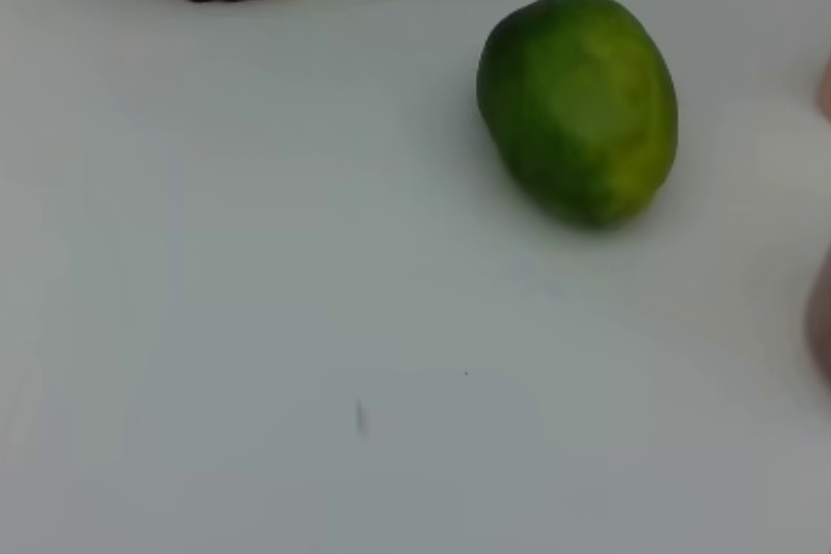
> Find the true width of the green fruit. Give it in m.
Close to 0.062 m.
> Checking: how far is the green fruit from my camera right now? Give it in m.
Looks like 0.439 m.
